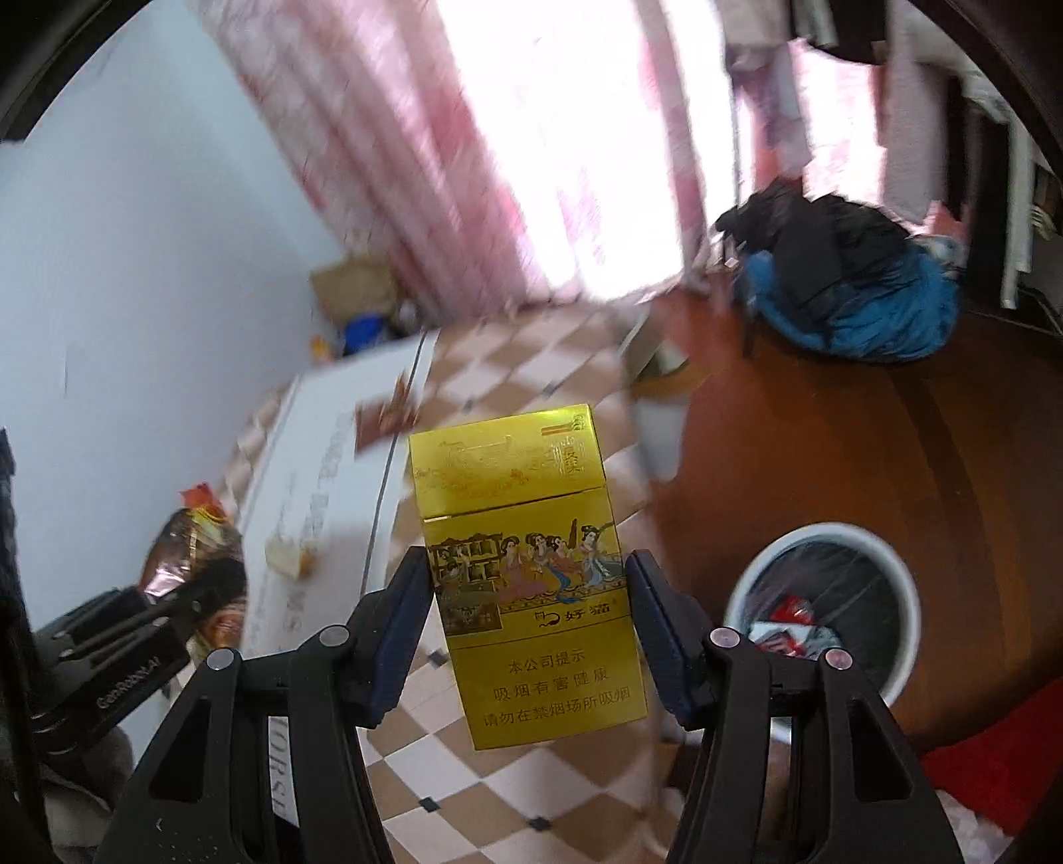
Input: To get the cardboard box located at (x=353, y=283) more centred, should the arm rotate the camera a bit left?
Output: yes
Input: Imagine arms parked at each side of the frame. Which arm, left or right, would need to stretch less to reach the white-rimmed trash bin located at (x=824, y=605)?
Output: right
